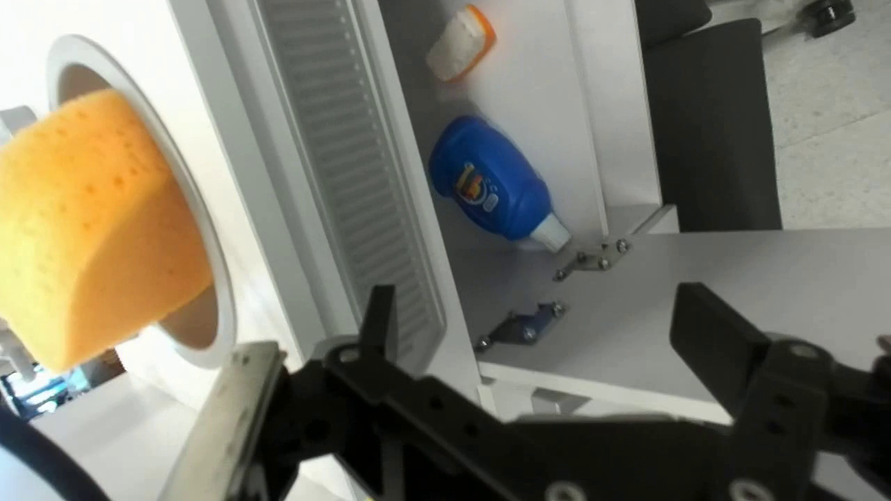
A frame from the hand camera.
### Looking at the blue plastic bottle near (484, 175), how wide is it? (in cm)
6.2 cm

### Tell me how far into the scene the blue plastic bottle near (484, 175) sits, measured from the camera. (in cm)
Approximately 38.2 cm.

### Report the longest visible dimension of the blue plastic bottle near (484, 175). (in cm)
12.6 cm end to end.

